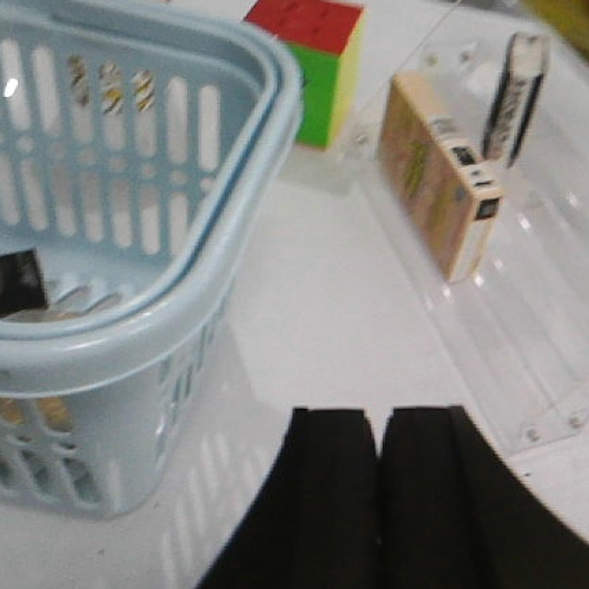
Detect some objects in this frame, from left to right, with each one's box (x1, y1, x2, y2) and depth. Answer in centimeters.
orange cardboard box: [378, 71, 503, 281]; 49.6 cm
black packet: [482, 33, 549, 168]; 45.7 cm

